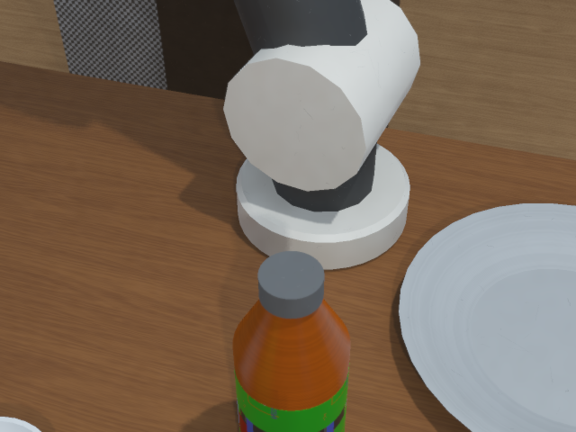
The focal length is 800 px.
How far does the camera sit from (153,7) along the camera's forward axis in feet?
6.836

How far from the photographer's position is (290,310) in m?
0.352

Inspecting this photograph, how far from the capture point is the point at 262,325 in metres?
0.367

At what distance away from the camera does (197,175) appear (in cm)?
66.0

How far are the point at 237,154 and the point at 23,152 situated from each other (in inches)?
7.24

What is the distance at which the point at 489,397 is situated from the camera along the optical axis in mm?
487

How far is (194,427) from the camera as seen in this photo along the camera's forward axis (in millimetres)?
482

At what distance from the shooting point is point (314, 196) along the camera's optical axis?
1.849 feet

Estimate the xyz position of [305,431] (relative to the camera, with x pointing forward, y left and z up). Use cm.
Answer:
(39.4, -0.9, -10.7)

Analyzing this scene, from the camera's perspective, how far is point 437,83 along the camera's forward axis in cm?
246.0

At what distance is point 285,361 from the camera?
366mm

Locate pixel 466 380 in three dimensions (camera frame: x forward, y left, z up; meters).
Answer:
(0.494, -0.111, -0.102)

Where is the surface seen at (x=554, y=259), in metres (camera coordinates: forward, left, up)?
(0.576, -0.193, -0.032)

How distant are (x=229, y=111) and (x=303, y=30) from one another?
7.6 centimetres

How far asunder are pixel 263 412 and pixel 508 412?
0.565 ft

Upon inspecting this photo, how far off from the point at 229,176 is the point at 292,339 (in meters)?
0.313
